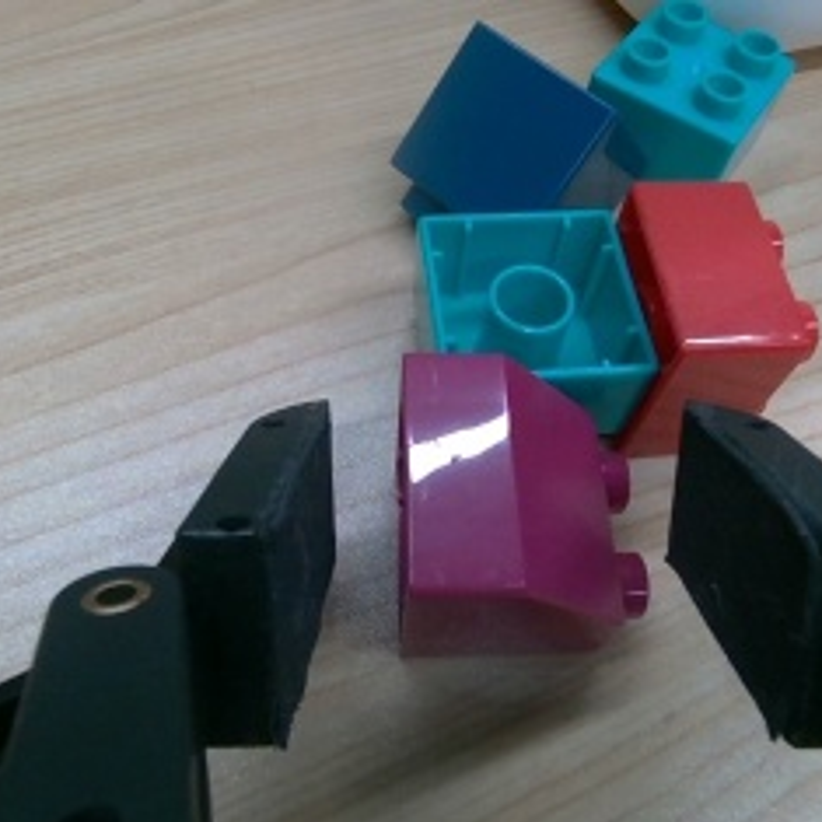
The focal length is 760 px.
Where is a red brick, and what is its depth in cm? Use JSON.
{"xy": [711, 306], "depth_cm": 10.5}
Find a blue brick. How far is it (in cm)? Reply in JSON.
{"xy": [501, 134], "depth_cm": 13.1}
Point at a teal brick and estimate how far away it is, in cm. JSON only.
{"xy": [540, 316], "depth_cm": 12.2}
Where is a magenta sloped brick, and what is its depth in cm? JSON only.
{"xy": [501, 508], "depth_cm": 8.7}
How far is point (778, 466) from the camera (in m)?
0.077
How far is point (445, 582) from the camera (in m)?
0.083
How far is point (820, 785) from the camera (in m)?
0.105
